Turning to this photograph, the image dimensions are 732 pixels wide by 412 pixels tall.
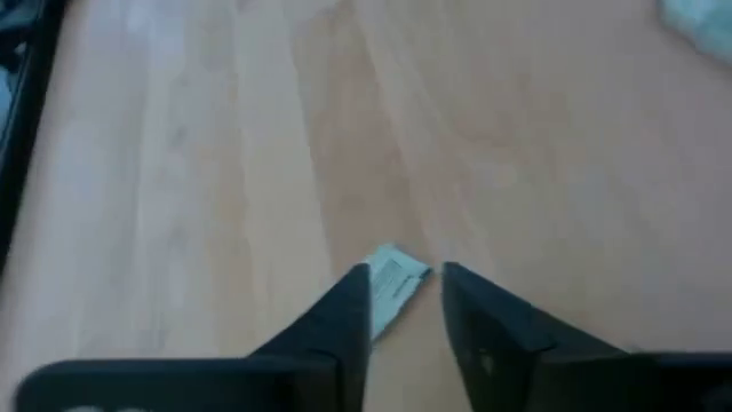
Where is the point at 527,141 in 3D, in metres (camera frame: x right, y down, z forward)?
(0.068, -0.029, 0.157)

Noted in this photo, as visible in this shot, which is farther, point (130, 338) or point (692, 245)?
point (130, 338)

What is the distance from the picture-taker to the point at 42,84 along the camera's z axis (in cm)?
40.2

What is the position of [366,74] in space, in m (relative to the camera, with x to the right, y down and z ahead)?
(-0.001, -0.077, 0.210)

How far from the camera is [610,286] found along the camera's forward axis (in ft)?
0.416

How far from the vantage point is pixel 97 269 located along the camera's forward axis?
0.260 m

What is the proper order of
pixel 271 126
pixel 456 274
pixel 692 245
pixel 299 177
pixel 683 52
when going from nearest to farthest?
pixel 456 274
pixel 692 245
pixel 683 52
pixel 299 177
pixel 271 126

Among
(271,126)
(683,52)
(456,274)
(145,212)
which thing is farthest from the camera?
(145,212)

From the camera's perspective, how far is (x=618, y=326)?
122 millimetres

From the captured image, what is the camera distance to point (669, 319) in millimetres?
117

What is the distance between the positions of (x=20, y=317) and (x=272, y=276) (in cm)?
24.3

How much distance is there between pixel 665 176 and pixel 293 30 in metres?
0.230

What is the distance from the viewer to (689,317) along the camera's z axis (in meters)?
0.115

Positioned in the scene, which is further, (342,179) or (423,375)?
(342,179)

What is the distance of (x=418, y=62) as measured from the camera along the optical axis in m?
0.197

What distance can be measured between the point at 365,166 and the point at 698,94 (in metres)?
0.136

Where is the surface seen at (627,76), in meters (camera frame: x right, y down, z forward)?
(0.104, -0.054, 0.148)

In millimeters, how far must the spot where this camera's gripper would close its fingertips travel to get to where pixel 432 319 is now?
50

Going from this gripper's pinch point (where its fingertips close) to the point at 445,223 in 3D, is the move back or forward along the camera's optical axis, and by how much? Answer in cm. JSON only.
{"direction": "forward", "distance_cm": 5.1}

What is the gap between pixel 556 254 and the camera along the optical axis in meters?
0.138

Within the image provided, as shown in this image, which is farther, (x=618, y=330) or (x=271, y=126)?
(x=271, y=126)

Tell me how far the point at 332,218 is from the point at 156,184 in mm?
156

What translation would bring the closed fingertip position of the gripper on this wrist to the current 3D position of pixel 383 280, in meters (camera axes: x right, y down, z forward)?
(-0.004, 0.012, 0.053)

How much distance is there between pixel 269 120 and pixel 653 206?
0.201 meters

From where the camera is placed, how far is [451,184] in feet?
0.543

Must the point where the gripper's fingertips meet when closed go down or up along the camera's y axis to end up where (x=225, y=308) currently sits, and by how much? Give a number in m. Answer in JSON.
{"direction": "down", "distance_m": 0.034}

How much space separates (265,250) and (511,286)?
0.125 metres
